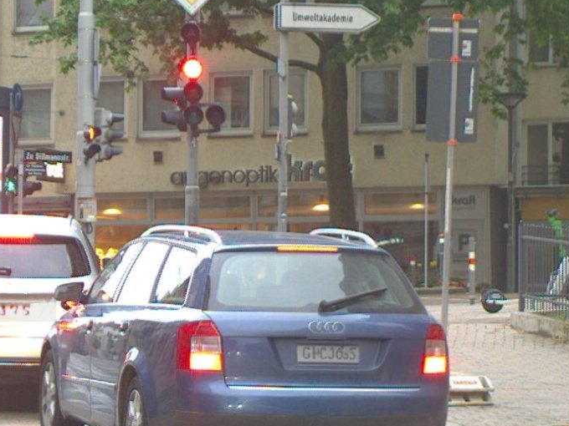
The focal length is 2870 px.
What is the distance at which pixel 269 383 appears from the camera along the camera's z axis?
50.1 feet

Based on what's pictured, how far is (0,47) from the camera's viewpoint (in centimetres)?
7340

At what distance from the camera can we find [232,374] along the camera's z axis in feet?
49.6

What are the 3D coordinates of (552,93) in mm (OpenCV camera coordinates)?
(6258, -2775, 67709)

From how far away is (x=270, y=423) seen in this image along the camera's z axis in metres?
15.2

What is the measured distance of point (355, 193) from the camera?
6034 centimetres

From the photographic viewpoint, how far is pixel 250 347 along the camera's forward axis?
15257mm

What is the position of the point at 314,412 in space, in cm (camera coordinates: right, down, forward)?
(16, 105, 1521)

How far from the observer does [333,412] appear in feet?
50.1

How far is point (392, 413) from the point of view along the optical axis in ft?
50.8

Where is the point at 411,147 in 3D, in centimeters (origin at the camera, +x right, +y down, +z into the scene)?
(297, -153, 6781)

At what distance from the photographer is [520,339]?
29.8 m
